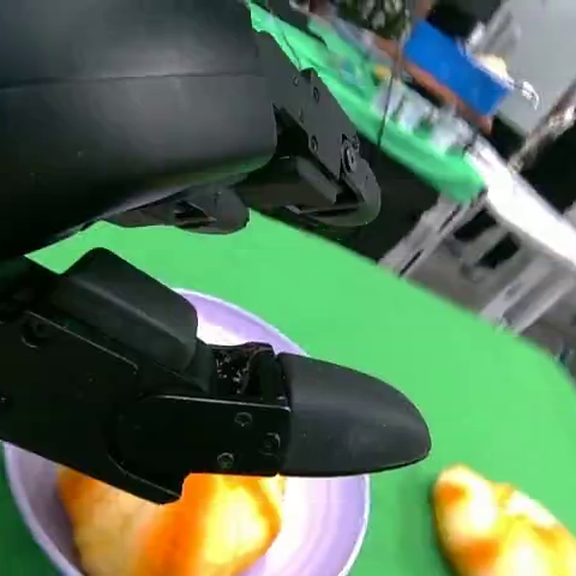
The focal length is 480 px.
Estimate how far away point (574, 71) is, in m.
1.160
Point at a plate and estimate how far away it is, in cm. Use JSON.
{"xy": [318, 543], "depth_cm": 24.7}
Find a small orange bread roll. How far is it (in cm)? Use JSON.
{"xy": [225, 522], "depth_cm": 18.6}
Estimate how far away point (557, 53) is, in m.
1.227
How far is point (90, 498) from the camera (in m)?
0.182
